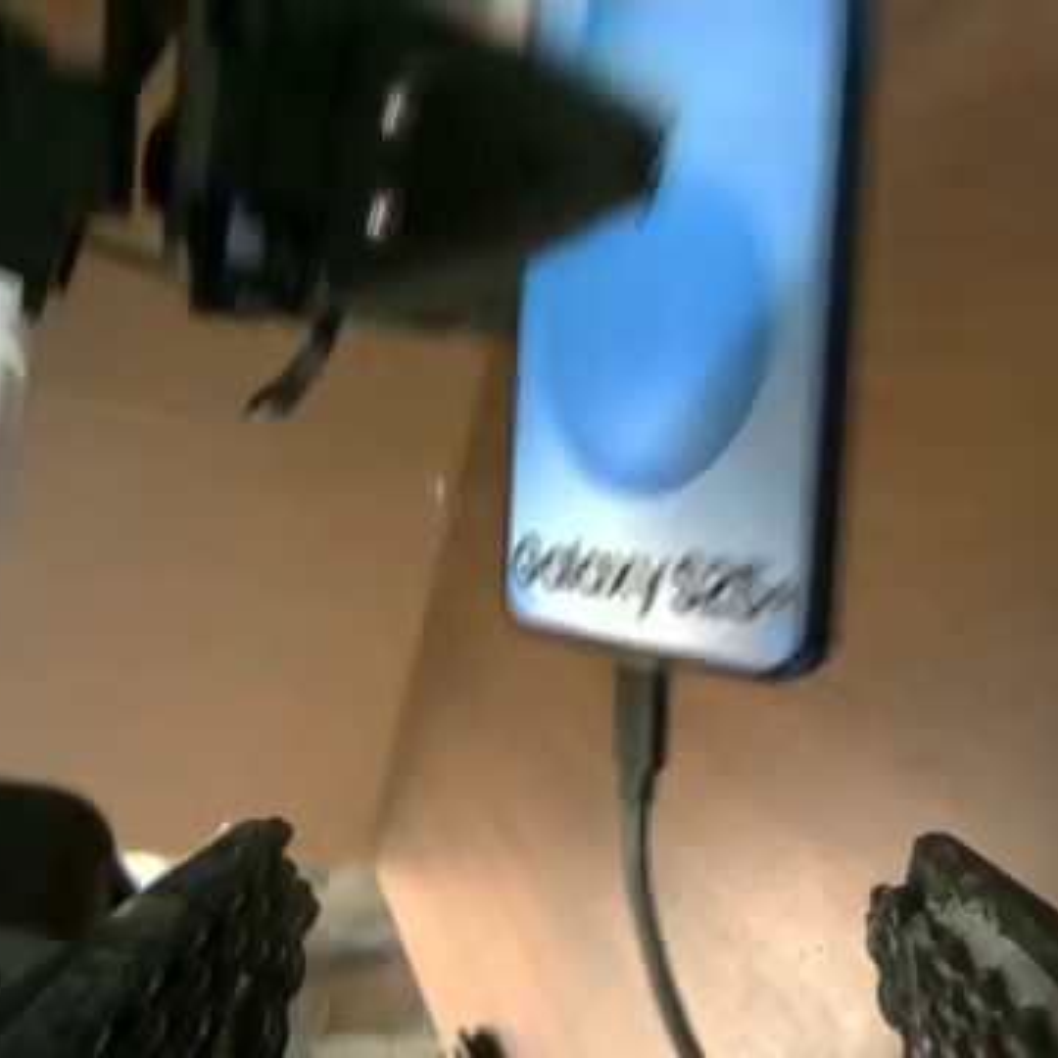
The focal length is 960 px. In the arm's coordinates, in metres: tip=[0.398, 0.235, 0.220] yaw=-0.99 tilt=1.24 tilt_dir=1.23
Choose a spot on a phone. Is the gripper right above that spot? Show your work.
Phone: pixel (671, 327)
Going straight down, the gripper lands: right of the image
Gap right in the image ≈ -0.022 m
Gap up in the image ≈ 0.089 m
Image right, in the arm's axes = (cos(yaw), sin(yaw)) = (cos(-0.99), sin(-0.99)) = (0.549, -0.836)
Image up, in the arm's axes = (-sin(yaw), cos(yaw)) = (0.836, 0.549)
Move = gap right × image right + gap up × image up = -0.022 × (0.549, -0.836) + 0.089 × (0.836, 0.549) = (0.062, 0.067) m
Goal = tip + move = (0.398, 0.235) + (0.062, 0.067) = (0.460, 0.302) m
Length of the move = √(0.062² + 0.067²) = 0.091 m
Lined up (within 0.02 m)? 0.091 ≥ 0.02, so no
